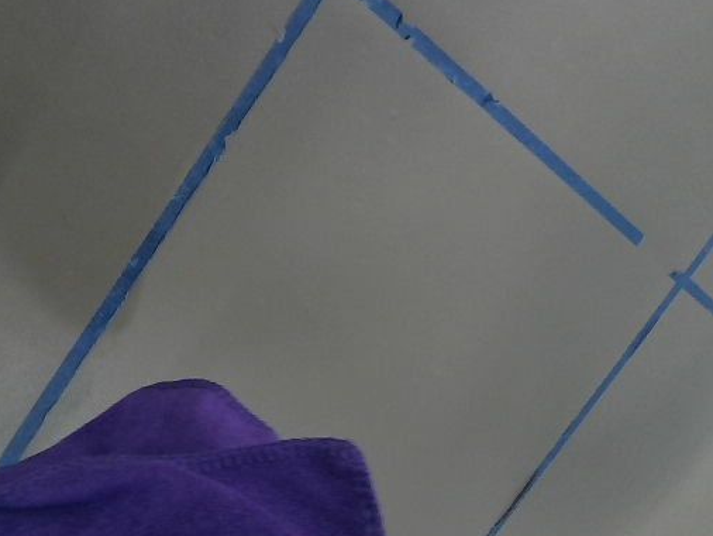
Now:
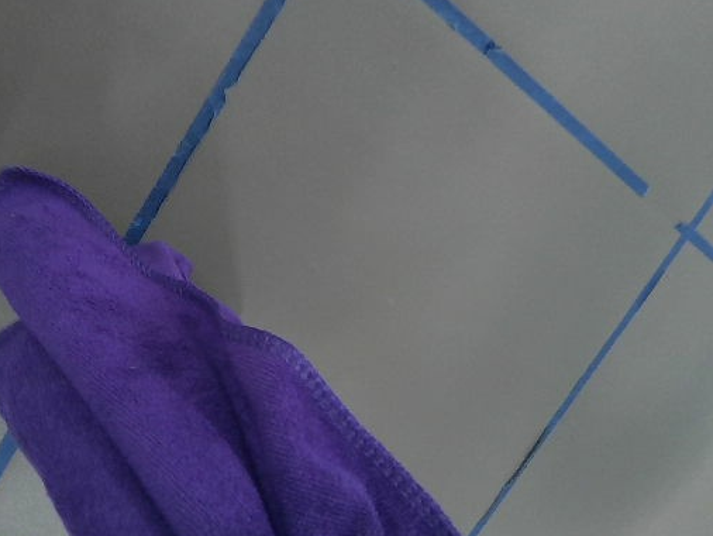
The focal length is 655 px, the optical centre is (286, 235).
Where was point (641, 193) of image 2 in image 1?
[636, 242]
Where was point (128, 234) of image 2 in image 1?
[124, 276]
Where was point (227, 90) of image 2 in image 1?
[227, 138]
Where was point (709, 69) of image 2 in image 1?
[706, 123]
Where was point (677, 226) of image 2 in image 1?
[672, 274]
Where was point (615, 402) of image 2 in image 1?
[606, 446]
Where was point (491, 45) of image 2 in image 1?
[488, 98]
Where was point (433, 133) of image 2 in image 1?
[429, 181]
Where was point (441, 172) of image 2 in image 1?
[437, 219]
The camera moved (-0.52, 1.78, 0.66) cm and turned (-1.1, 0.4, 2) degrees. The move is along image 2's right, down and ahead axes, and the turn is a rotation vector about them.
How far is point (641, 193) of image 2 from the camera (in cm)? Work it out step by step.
Match in image 1: (636, 242)
Lens distortion: small
Corrected for the turn = (636, 242) rotated by (1.1, -0.4, -2) degrees = (630, 217)
Shift in y = 217 - 193 = 24 px
Pixels from centre = 217 - 235 = -18 px
Depth = (focal length × move down - pixels from centre × move ahead) / shift = (655 × 1.78 - (-18) × 0.66) / 24 = (1165.9 - (-11.88)) / 24 = 1177.78 / 24 = 49.1 cm
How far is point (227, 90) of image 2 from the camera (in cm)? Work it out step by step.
Match in image 1: (227, 138)
Lens distortion: small
Corrected for the turn = (227, 138) rotated by (1.1, -0.4, -2) degrees = (219, 127)
Shift in y = 127 - 90 = 37 px
Pixels from centre = 127 - 235 = -108 px
Depth = (focal length × move down - pixels from centre × move ahead) / shift = (655 × 1.78 - (-108) × 0.66) / 37 = (1165.9 - (-71.28)) / 37 = 1237.18 / 37 = 33.4 cm
